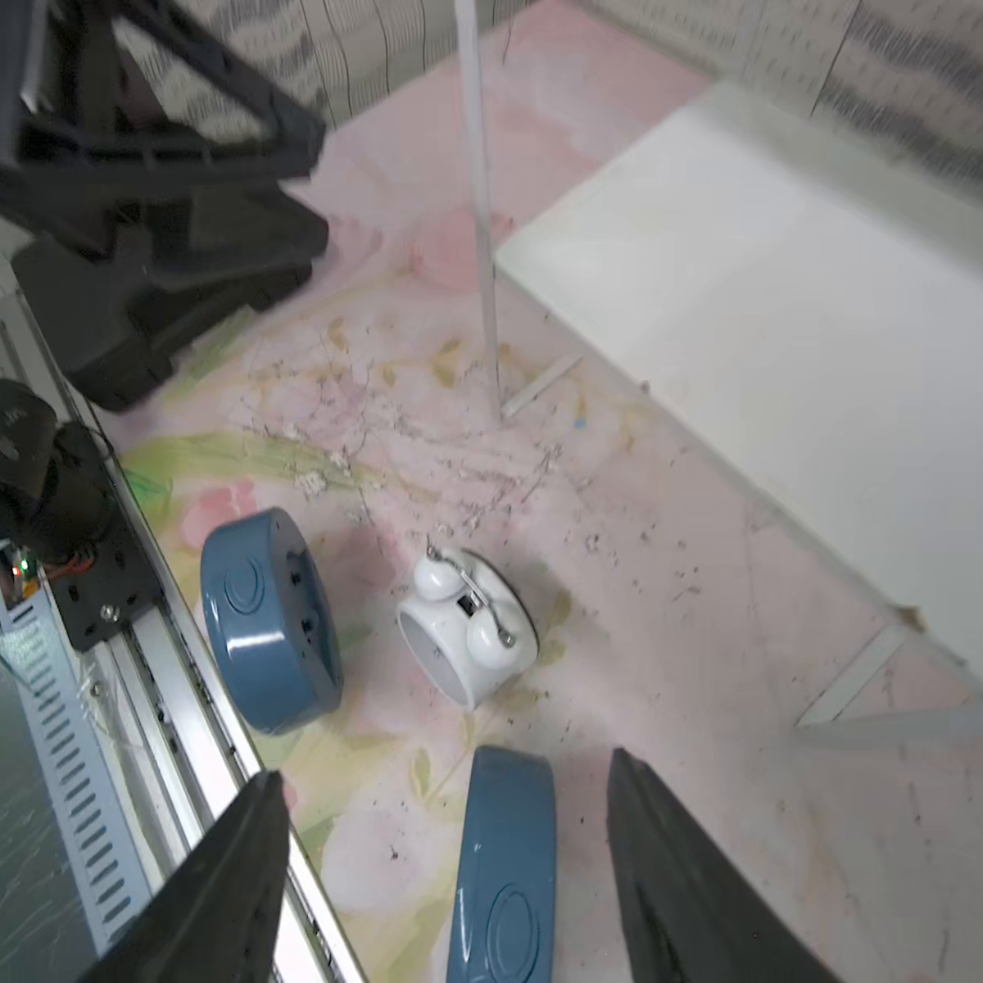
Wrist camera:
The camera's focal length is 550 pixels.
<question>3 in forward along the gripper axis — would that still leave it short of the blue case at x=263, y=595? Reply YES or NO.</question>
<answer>YES</answer>
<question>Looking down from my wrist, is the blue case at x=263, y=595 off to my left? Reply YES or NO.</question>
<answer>YES</answer>
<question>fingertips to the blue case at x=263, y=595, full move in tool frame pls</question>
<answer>3.7 in to the left / 3.5 in down / 6.5 in forward</answer>
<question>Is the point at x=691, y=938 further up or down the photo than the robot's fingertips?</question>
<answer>down</answer>
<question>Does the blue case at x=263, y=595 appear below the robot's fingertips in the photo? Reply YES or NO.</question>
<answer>NO</answer>
